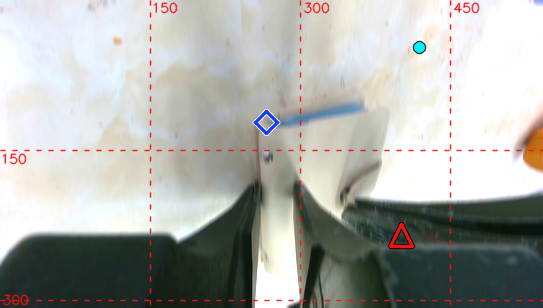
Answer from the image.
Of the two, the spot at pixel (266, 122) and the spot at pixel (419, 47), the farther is the spot at pixel (419, 47).
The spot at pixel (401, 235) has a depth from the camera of 127 mm.
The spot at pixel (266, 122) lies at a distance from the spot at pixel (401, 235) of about 83 mm.
